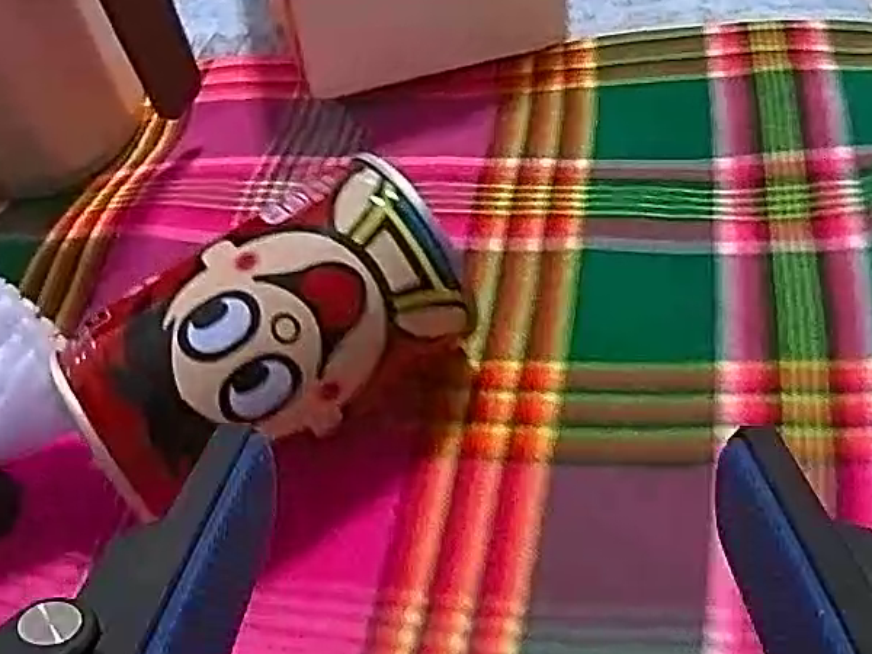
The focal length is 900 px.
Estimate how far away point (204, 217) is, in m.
0.262
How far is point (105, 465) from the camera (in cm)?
16.4
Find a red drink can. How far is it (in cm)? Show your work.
Pixel: (292, 319)
Opposite edges: (210, 245), (322, 433)
Size in pixels = √((322 − 210)² + (433 − 245)²) = 219 px
Real size ≈ 4.5 cm
Distance = focal length × real size / size in pixels = 900 × 4.5 / 219 = 18.5 cm
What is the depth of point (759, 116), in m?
0.252
